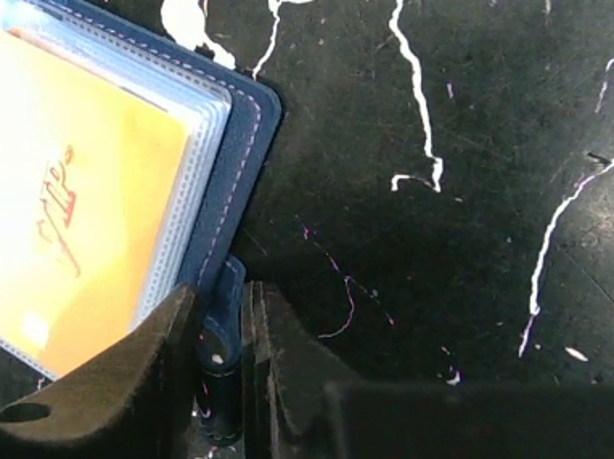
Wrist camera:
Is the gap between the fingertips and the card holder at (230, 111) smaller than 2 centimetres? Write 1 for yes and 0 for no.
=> 0
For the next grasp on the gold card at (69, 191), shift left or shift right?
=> left
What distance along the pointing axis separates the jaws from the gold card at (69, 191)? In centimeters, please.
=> around 2.1 centimetres
